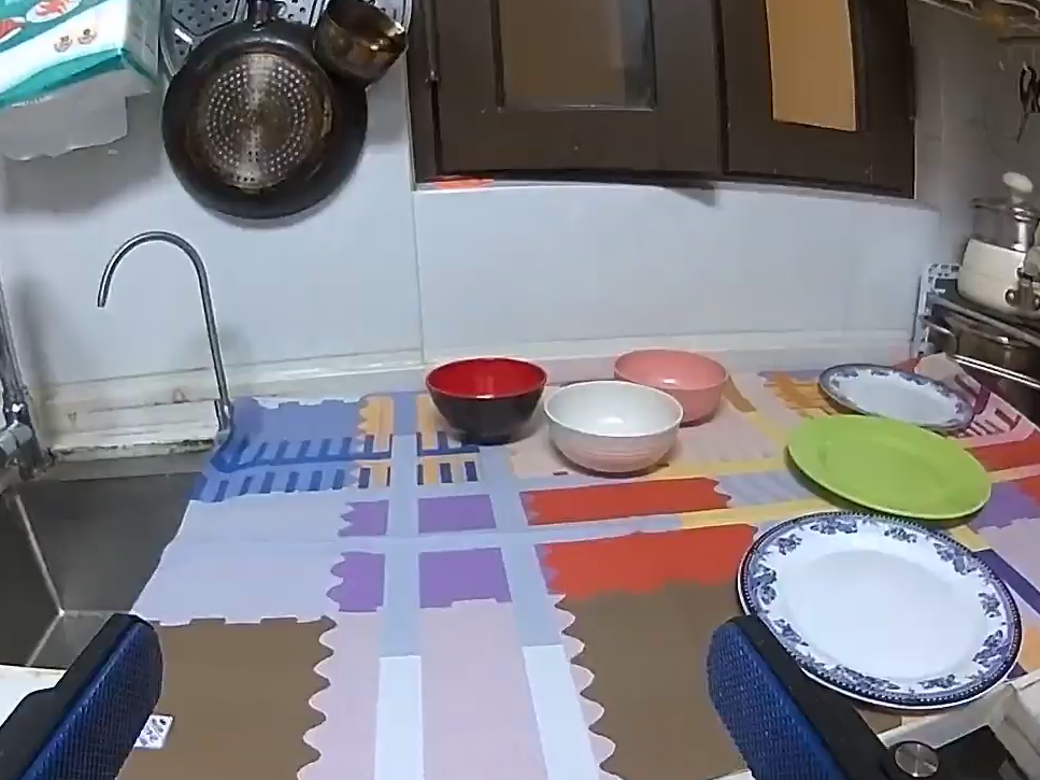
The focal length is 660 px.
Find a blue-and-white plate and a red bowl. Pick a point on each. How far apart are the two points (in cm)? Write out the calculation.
Blue-and-white plate: pixel (881, 392), depth ~ 69.9 cm
Red bowl: pixel (493, 406), depth ~ 59.4 cm
Difference across the image ~ 51.4 cm
Depth difference = 69.9 - 59.4 = 10.5 cm
Straight-line distance = sqrt(difference across the image**2 + depth difference**2) = sqrt(51.4**2 + 10.5**2) = 52.5 cm
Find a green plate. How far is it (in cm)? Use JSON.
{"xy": [881, 464], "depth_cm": 53.2}
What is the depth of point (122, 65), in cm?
50.0
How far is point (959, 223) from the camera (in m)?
0.697
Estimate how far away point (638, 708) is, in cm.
32.0
